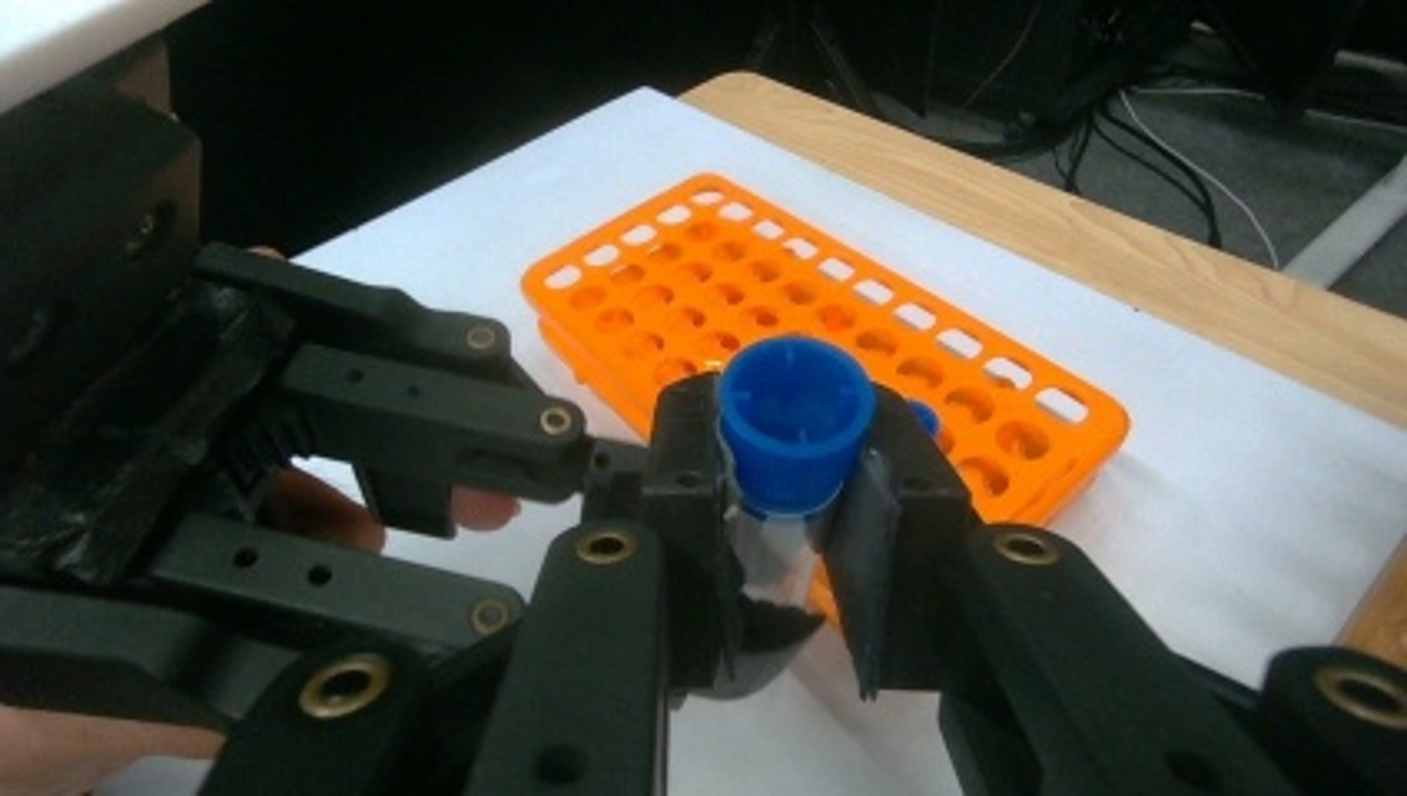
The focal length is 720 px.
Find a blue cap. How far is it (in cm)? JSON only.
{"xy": [794, 386], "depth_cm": 9.1}
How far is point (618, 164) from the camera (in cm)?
49.9
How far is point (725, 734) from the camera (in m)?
0.241
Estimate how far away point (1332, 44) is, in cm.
120.8
